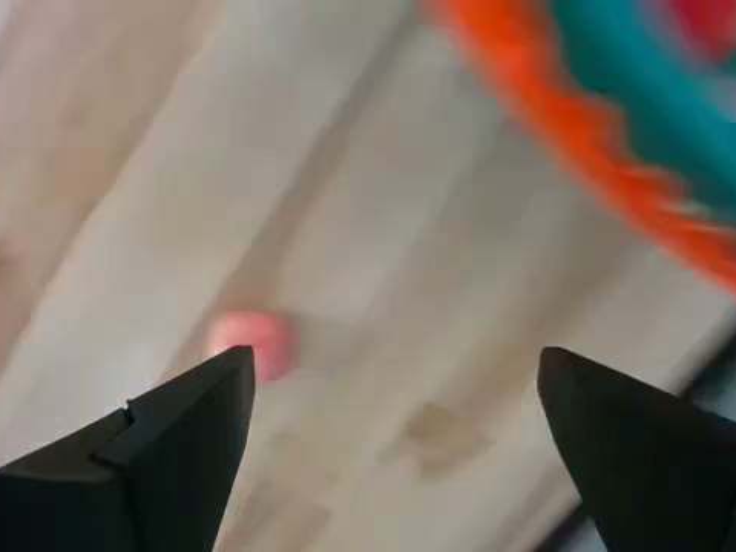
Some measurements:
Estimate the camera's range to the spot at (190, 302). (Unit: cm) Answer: Depth: 19.8 centimetres.
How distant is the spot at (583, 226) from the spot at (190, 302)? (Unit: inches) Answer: Somewhere around 7.1 inches.
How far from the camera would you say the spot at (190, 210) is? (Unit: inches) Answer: 7.3 inches.
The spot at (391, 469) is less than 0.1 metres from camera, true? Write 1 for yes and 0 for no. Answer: 0
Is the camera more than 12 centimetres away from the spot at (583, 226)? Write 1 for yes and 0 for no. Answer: 1
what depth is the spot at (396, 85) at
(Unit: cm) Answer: Roughly 19.2 centimetres from the viewpoint.
